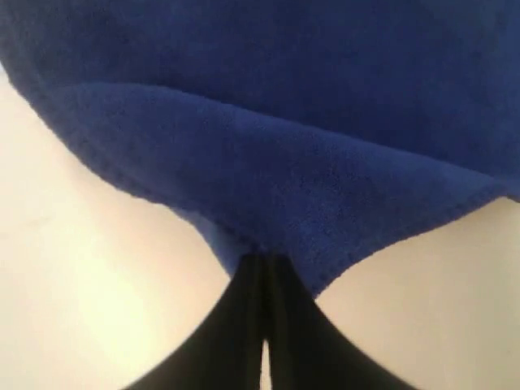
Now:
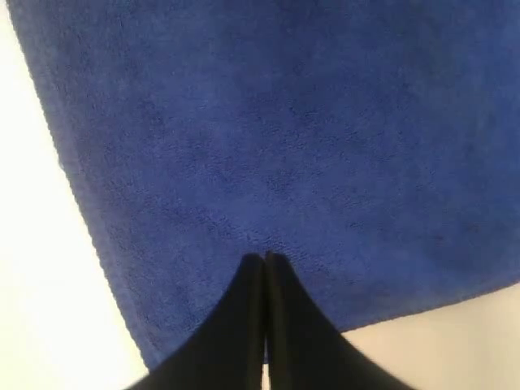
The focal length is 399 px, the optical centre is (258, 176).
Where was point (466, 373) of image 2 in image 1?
[477, 298]
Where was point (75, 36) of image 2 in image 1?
out of view
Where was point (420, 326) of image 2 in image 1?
[427, 252]
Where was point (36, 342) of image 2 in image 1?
[23, 289]
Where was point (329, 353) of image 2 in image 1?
on the gripper
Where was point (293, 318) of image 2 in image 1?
on the gripper
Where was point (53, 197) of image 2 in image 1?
[20, 133]
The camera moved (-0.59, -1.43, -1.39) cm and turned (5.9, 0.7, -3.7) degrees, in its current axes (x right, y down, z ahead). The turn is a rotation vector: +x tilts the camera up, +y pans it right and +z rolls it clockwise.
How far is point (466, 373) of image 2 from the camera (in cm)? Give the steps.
Match in image 1: (477, 298)
Lens distortion: small
With the camera's turn undone = (477, 298) rotated by (-5.9, -0.7, 3.7) degrees = (469, 358)
Parallax in y = 358 - 373 = -15 px
Pixels from centre = 358 - 176 = 182 px
Depth = (focal length × move down - pixels from centre × move ahead) / parallax = (399 × (-1.43) - 182 × (-1.39)) / (-15) = (-570.57 - (-252.98)) / (-15) = -317.59 / (-15) = 21.2 cm
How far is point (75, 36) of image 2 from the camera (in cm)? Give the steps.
Match in image 1: out of view, so can't triangulate
Depth ≈ 14.3 cm
